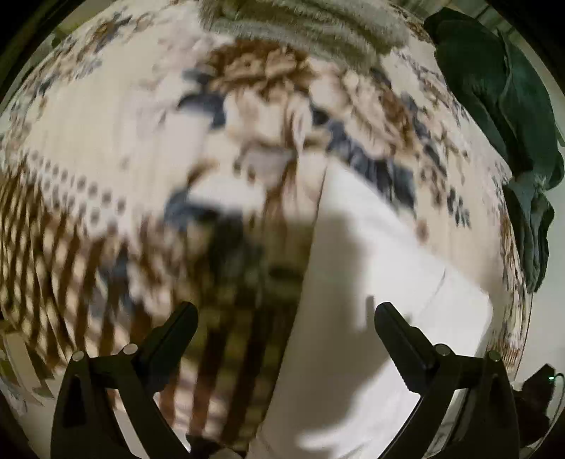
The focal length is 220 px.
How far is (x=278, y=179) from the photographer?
0.18m

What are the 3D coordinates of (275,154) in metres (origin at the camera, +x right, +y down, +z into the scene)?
(-0.008, -0.074, 0.186)

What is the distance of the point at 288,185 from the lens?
183 millimetres

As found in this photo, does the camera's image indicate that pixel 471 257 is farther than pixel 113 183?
Yes

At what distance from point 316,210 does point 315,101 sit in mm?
134

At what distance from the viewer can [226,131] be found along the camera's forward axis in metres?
0.18

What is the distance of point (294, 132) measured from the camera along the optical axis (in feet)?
0.64

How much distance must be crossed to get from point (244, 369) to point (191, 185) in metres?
0.15

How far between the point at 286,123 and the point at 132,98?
0.595 feet

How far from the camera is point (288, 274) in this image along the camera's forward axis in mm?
170

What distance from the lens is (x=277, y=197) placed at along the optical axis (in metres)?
0.18

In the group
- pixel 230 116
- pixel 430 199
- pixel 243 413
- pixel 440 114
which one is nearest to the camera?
pixel 243 413

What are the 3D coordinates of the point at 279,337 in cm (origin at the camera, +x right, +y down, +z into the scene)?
(-0.5, 8.0, 16.0)

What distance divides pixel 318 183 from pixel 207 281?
126 mm

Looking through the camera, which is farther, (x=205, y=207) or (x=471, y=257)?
(x=471, y=257)

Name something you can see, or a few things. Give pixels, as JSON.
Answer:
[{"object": "dark green garment", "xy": [501, 105]}, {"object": "folded grey fuzzy blanket", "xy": [300, 25]}]

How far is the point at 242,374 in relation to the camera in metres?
0.15

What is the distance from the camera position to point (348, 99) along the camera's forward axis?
0.23 meters
